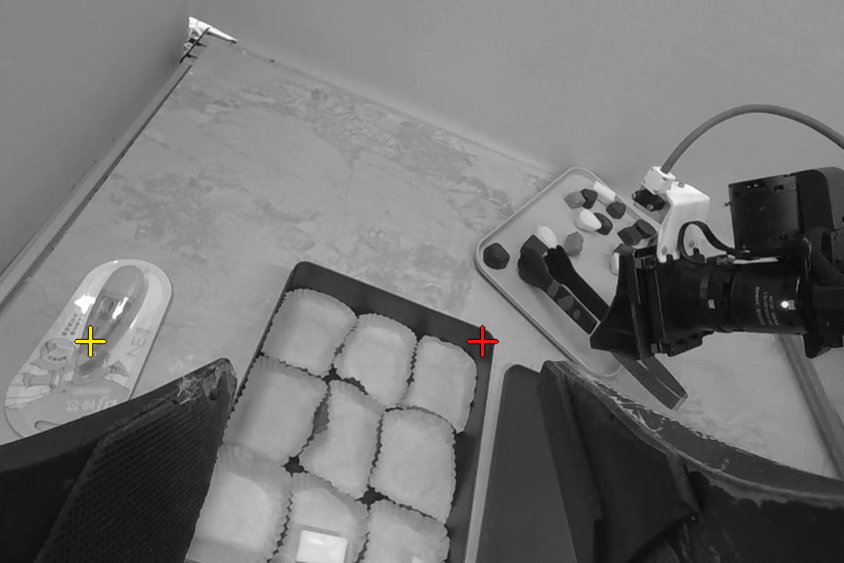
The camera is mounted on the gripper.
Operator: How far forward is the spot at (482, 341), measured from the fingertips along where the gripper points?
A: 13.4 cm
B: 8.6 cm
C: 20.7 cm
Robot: C
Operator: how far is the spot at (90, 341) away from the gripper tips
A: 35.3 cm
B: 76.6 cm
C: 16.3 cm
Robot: A
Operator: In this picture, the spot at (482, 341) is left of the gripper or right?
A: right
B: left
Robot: A
